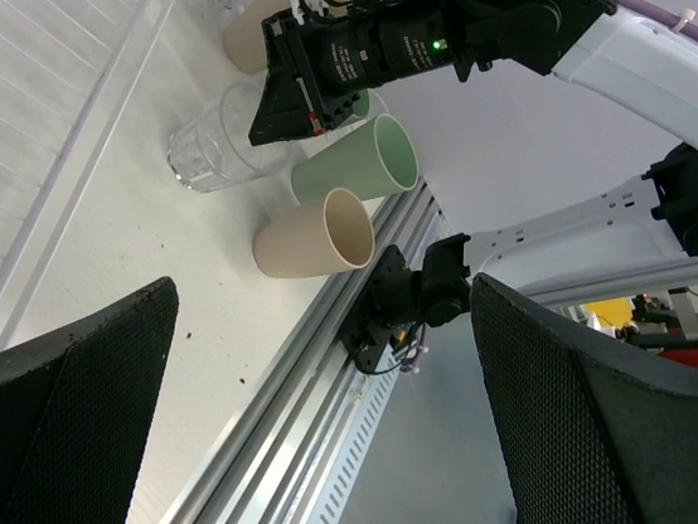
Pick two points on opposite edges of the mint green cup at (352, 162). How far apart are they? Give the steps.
True size ≈ 14.5 cm
Endpoints: (291, 178), (413, 147)
Apparent size = √((413 - 291)² + (178 - 147)²) = 126 px
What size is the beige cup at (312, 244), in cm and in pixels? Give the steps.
True size ≈ 12.1 cm
Endpoints: (260, 270), (368, 218)
Apparent size = √((368 - 260)² + (270 - 218)²) = 120 px
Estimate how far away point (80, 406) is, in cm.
9.2
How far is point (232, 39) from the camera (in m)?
0.547
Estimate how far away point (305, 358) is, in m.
0.522
